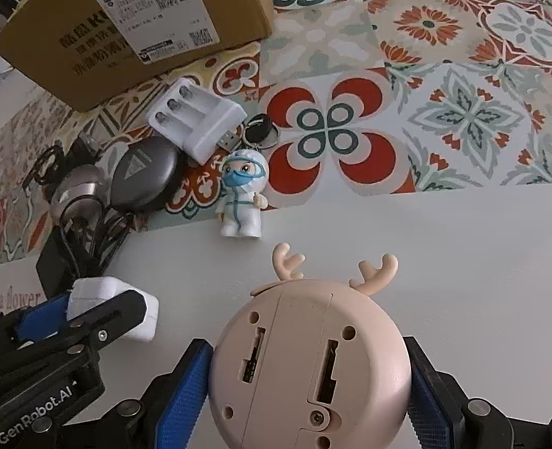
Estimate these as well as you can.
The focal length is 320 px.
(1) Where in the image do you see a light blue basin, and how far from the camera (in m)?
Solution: light blue basin not found
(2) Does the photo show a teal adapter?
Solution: nope
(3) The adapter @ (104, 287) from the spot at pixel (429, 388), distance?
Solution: 0.153m
